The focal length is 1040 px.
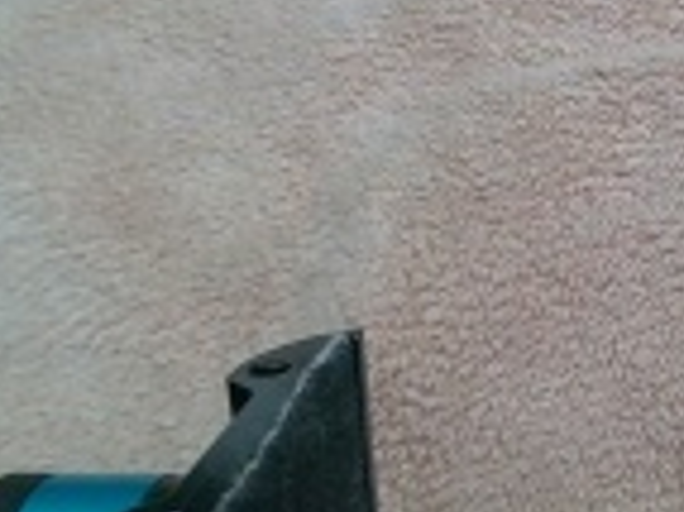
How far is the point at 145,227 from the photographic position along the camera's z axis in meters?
0.215

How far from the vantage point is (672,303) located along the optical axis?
0.166m

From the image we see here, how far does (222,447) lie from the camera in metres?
0.085

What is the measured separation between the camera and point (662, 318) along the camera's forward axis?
0.165m

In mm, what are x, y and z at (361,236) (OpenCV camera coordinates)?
(4, -3, 197)

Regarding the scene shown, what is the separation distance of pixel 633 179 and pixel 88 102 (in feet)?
0.398

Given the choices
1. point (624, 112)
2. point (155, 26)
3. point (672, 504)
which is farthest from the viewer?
point (155, 26)

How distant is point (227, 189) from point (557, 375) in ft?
0.266

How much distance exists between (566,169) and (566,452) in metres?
0.059

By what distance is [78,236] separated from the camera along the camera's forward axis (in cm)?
21.9

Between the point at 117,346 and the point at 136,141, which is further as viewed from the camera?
the point at 136,141

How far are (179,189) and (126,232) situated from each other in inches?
0.51

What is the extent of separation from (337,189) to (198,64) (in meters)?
0.054

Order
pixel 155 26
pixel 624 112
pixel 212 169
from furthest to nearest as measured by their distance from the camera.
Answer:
pixel 155 26 > pixel 212 169 > pixel 624 112

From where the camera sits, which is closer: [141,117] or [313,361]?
[313,361]

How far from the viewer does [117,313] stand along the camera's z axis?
0.204m

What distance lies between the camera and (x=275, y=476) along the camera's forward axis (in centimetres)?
8.4

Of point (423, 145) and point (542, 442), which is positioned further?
point (423, 145)

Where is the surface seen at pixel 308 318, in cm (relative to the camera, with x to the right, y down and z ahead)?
(-0.5, 1.1, 18.9)

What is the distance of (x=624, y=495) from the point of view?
0.486ft

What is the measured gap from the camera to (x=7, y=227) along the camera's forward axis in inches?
8.96

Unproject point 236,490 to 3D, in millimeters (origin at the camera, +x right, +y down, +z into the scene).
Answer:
(-7, 17, 78)
